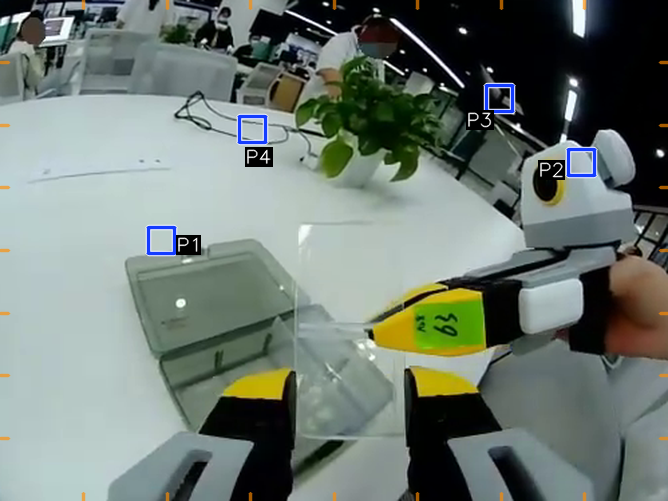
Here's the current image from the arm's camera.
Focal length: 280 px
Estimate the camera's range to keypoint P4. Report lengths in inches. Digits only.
30.6
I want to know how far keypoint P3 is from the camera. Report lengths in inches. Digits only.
60.0
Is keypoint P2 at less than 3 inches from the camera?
No
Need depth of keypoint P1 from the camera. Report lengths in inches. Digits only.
11.8
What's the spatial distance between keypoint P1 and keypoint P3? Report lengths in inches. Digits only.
83.6
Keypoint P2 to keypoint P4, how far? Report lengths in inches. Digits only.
33.0
